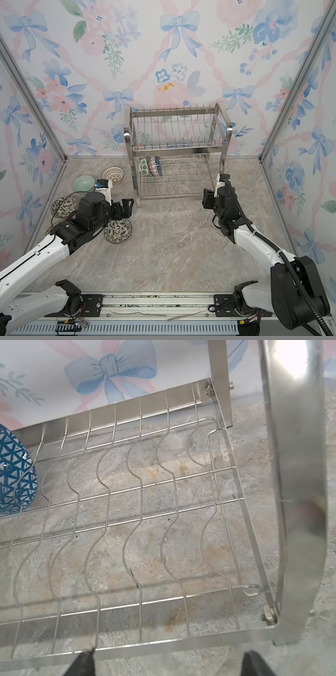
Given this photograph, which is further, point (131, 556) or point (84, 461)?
point (84, 461)

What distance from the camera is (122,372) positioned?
1.416ft

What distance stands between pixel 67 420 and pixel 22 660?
272mm

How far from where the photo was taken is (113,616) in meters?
0.28

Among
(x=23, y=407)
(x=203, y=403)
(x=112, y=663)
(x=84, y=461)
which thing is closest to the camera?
(x=112, y=663)

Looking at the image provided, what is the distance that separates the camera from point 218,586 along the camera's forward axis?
0.27 m

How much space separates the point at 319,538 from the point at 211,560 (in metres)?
0.17

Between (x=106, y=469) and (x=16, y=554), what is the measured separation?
157mm

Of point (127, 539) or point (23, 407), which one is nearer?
point (127, 539)

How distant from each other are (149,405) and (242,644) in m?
0.29

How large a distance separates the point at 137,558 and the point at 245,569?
11.5cm

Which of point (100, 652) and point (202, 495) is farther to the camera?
point (202, 495)

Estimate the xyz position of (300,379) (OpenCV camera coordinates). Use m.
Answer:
(0.049, -0.044, 0.103)

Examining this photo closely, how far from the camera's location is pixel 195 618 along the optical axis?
0.26 metres

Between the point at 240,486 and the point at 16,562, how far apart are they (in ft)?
0.94

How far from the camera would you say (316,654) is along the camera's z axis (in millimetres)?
224

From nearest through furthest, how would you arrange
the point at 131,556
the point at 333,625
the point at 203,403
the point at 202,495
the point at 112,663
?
the point at 333,625 → the point at 112,663 → the point at 131,556 → the point at 202,495 → the point at 203,403

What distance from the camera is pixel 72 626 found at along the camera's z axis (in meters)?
0.29

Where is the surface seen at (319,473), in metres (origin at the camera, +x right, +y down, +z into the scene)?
(0.062, -0.013, 0.116)

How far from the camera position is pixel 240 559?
28.3cm

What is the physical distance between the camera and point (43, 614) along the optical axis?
30.3 centimetres

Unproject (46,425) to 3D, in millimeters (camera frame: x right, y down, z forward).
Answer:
(-168, -106, 388)

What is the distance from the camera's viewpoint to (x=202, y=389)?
365mm
